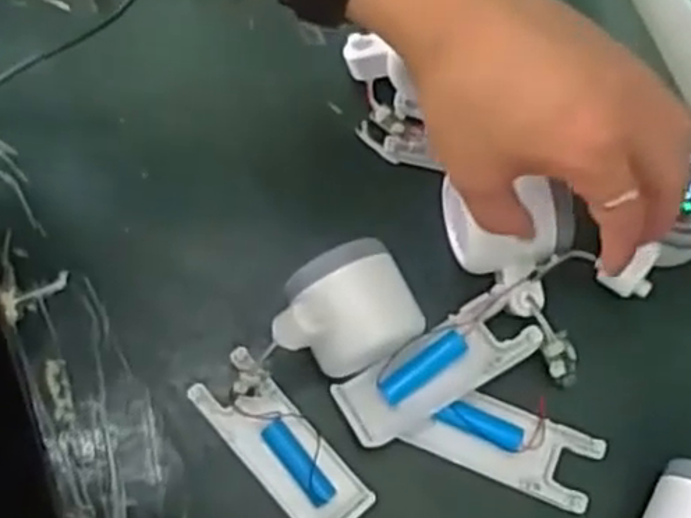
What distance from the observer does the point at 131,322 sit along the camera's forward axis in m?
0.49

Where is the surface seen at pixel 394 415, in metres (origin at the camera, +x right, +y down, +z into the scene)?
(0.025, 0.081, 0.465)

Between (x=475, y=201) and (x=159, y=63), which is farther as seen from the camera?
(x=159, y=63)

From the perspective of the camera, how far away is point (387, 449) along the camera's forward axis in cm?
47.3

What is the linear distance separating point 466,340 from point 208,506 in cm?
15.8

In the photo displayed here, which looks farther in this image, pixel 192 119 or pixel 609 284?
pixel 192 119

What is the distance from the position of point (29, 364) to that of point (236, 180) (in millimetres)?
159

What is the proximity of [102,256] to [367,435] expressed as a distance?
0.18m

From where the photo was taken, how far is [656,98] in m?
0.40

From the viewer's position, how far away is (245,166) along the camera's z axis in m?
0.54

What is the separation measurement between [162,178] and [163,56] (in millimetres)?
75

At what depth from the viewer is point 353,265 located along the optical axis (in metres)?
0.45

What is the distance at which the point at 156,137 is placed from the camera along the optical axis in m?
0.53

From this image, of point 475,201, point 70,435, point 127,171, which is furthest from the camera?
point 127,171

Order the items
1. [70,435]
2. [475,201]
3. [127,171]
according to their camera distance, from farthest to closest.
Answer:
[127,171] → [70,435] → [475,201]

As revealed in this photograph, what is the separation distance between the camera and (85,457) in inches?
18.02

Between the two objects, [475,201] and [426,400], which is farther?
[426,400]

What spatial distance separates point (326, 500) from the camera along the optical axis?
45.3cm

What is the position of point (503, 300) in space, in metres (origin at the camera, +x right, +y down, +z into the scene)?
(0.081, 0.022, 0.475)

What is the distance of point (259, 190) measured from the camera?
53.3 centimetres

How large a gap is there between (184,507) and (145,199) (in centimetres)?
17.9

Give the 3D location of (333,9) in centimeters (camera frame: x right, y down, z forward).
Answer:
(-0.6, -10.2, 37.4)

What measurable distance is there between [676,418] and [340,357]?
0.630 ft
